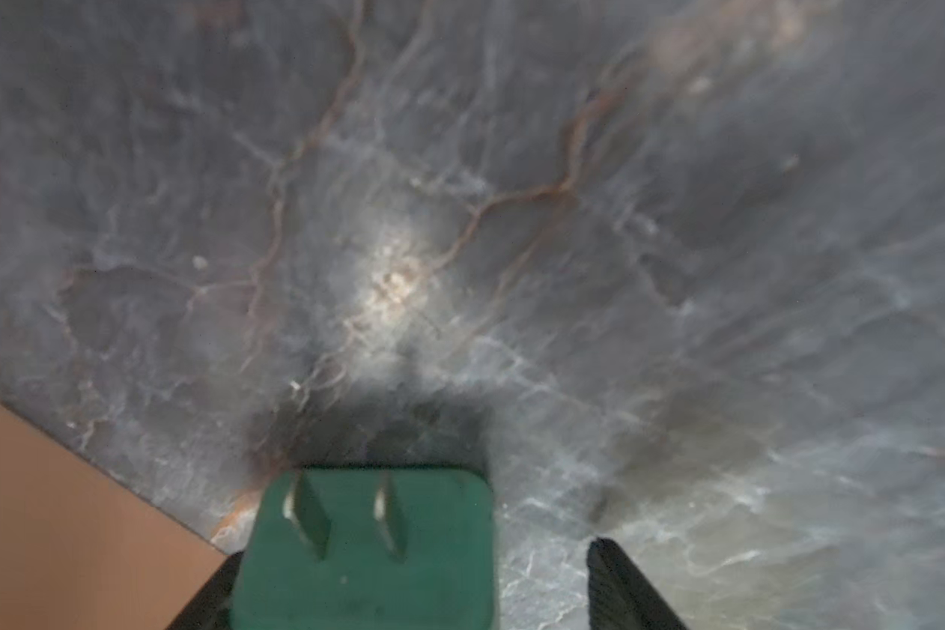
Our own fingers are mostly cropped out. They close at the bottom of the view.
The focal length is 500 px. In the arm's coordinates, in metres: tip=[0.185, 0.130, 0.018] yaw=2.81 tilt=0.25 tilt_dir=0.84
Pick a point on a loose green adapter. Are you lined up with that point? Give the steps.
Loose green adapter: pixel (374, 619)
Going straight down, the gripper lands at: (424, 594)
Gap right in the image ≈ -0.006 m
Gap up in the image ≈ 0.020 m (measured in the arm's xy plane; from this camera angle, the point appears below the landing spot)
Image right, in the arm's axes = (cos(yaw), sin(yaw)) = (cos(2.81), sin(2.81)) = (-0.946, 0.326)
Image up, in the arm's axes = (-sin(yaw), cos(yaw)) = (-0.326, -0.946)
Move = gap right × image right + gap up × image up = -0.006 × (-0.946, 0.326) + 0.020 × (-0.326, -0.946) = (-0.001, -0.021) m
Goal = tip + move = (0.185, 0.130) + (-0.001, -0.021) = (0.184, 0.109) m
Distance to move = √((-0.001)² + (-0.021)²) = 0.021 m
Lined up (within 0.02 m)? 0.021 ≥ 0.02, so no
